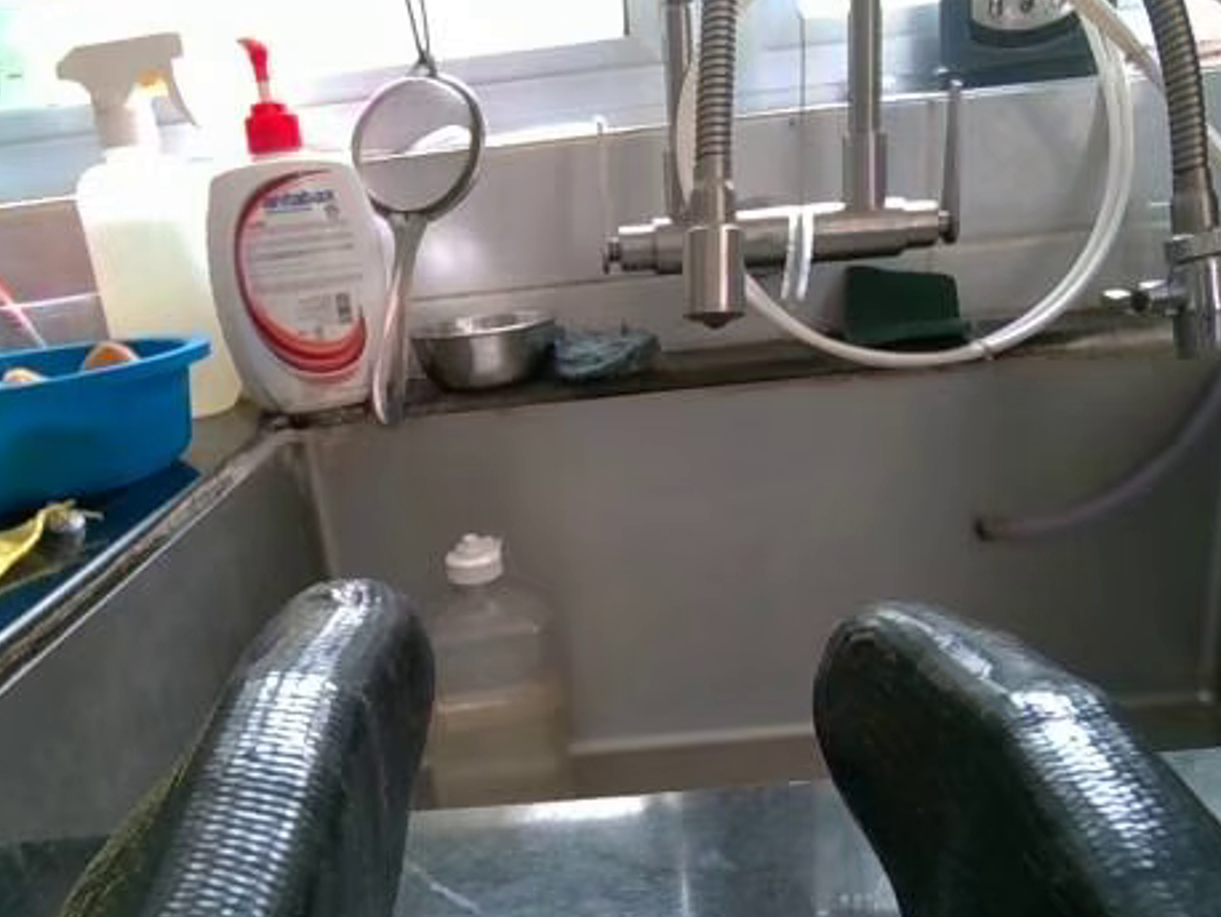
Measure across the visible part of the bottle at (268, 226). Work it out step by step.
True span: about 8.5 cm
Opposite edges: (209, 226), (377, 226)
Apparent span = 377 - 209 = 168 px
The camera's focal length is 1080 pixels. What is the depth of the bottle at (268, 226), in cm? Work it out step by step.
Distance = focal length * true span / apparent span = 1080 * 8.5 / 168 = 54.6 cm
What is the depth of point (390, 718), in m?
0.084
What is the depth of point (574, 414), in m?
0.570
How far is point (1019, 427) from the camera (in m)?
0.568
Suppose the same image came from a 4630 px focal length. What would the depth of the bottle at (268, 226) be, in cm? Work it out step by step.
Distance = focal length * true span / apparent span = 4630 * 8.5 / 168 = 234.3 cm
